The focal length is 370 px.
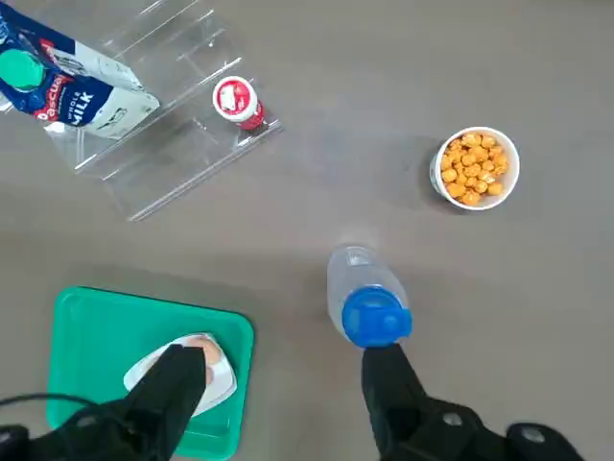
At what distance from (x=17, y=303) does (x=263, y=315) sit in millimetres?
429

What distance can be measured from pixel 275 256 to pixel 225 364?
0.192 meters

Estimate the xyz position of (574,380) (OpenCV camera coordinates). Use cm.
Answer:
(44.3, 24.5, 61.6)

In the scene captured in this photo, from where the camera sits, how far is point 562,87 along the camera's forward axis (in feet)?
1.853

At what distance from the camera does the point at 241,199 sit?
23.77 inches

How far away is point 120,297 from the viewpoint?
2.013ft

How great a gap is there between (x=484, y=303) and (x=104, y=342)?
2.116 ft

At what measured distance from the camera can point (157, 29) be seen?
578mm

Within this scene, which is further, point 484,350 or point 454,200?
point 484,350

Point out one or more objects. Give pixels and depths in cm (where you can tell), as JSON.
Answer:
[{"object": "clear display stand", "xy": [169, 158]}, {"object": "milk carton", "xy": [66, 86], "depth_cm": 34.5}]

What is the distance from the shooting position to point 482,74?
567mm

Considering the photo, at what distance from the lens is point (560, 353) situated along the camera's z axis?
2.007 ft

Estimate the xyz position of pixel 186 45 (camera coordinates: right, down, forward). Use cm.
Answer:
(-19.4, -29.7, 58.0)

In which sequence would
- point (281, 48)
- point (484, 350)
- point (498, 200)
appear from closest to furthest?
1. point (498, 200)
2. point (281, 48)
3. point (484, 350)

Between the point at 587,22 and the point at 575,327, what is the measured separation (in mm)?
473

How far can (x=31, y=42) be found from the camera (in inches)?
12.88

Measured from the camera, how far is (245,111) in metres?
0.479

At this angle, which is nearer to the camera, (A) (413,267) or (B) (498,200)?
(B) (498,200)
